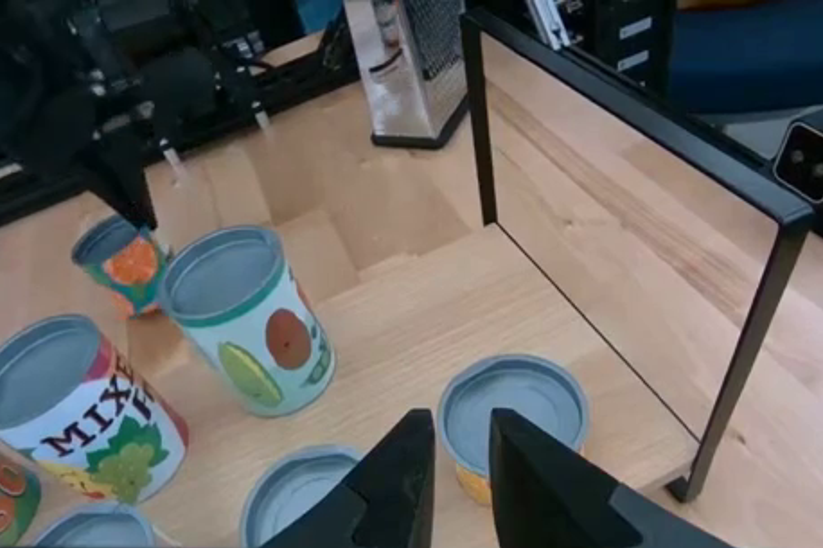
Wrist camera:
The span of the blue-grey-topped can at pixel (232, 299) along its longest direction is 10.3 cm.
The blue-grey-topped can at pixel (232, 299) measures 5.6 cm across.
